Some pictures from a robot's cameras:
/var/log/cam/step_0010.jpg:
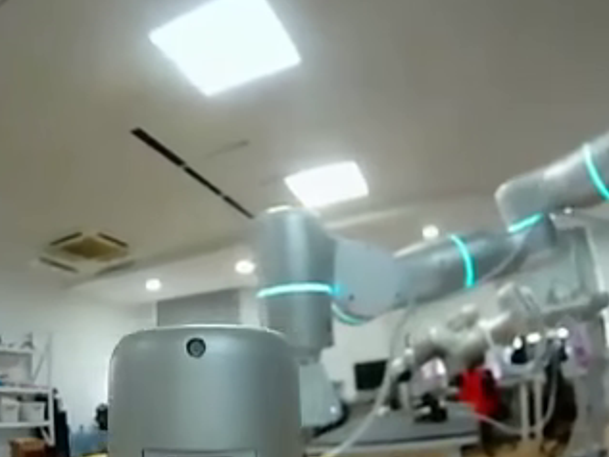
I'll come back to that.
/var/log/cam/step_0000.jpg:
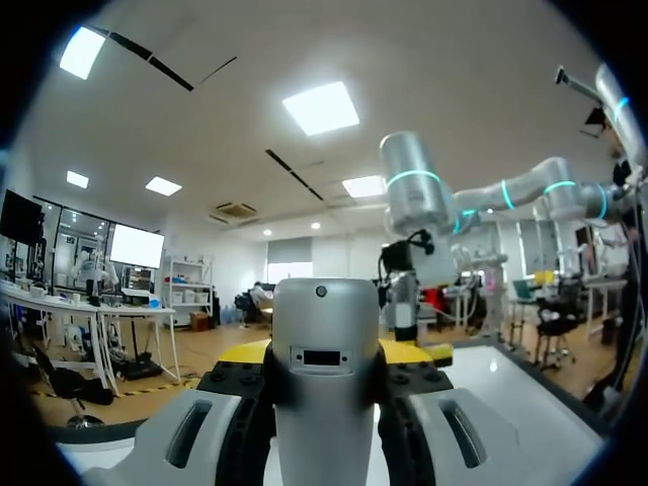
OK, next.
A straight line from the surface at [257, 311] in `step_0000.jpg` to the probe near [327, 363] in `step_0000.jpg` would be 17.6 feet long.
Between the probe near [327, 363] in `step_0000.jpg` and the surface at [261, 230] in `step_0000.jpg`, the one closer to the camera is the probe near [327, 363] in `step_0000.jpg`.
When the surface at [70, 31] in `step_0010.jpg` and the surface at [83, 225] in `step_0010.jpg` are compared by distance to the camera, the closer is the surface at [70, 31] in `step_0010.jpg`.
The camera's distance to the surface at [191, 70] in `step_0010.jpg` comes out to 6.6 feet.
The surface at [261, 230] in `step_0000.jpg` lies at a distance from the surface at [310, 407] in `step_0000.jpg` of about 18.1 feet.
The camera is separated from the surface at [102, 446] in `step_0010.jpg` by 14.1 feet.
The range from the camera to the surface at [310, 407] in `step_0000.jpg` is 0.2 feet.
